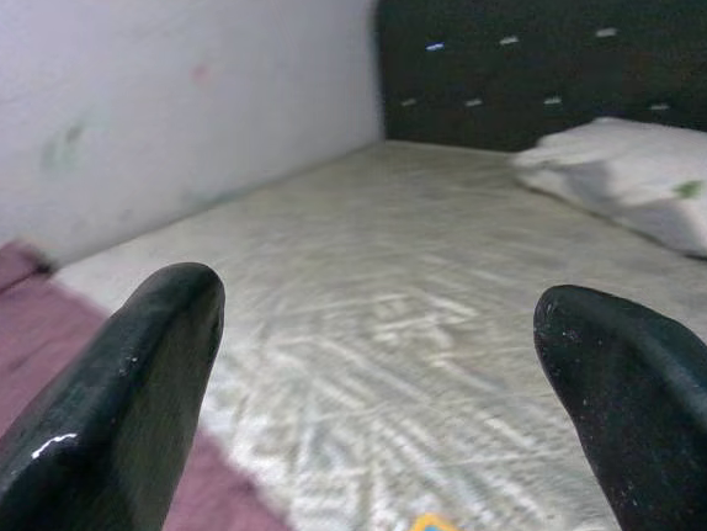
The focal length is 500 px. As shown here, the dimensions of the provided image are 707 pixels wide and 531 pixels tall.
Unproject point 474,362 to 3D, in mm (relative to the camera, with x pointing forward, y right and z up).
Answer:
(740, 179, -144)

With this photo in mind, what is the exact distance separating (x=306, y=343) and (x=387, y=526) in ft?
1.158

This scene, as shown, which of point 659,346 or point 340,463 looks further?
point 340,463

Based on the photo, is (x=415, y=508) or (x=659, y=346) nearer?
(x=659, y=346)

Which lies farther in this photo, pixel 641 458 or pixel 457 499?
pixel 457 499

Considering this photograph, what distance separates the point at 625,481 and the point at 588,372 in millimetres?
17

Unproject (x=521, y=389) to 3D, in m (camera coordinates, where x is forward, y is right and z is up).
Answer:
(0.685, 0.230, -0.170)

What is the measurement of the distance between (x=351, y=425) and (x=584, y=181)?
0.847 meters

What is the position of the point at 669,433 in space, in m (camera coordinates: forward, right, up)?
(0.065, 0.041, -0.022)

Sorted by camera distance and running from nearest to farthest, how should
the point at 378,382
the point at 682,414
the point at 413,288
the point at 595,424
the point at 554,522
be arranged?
the point at 682,414 → the point at 595,424 → the point at 554,522 → the point at 378,382 → the point at 413,288

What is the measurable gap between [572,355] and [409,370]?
66.5 centimetres

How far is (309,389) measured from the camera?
727 mm

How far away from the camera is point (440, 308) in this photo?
0.868m

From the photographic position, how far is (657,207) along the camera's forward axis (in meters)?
0.987

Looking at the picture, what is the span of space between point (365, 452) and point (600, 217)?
0.825 meters

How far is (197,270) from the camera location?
92mm

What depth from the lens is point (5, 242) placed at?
116.6 cm

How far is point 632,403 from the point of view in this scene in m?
0.073

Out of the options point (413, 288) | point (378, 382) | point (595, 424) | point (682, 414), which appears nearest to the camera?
point (682, 414)

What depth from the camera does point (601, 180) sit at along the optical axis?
112.1cm

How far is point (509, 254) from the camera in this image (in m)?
1.016

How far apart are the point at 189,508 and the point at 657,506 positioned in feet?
1.868

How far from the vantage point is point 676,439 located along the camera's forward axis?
0.209 feet
